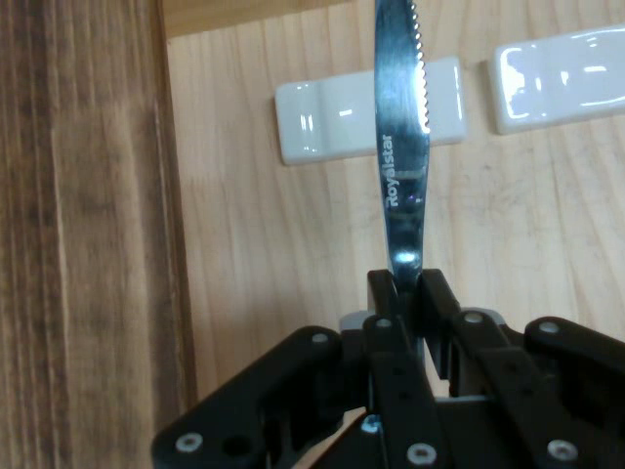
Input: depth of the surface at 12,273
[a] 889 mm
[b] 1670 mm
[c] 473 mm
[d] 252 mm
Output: [d] 252 mm
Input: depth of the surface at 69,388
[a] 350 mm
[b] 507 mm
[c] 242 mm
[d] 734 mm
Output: [c] 242 mm
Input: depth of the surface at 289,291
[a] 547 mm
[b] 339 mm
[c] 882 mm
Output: [b] 339 mm
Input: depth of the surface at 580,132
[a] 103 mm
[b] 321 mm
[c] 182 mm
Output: [b] 321 mm
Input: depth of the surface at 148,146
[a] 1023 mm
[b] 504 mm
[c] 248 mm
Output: [c] 248 mm
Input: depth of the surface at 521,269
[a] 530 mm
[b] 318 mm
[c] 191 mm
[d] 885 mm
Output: [b] 318 mm
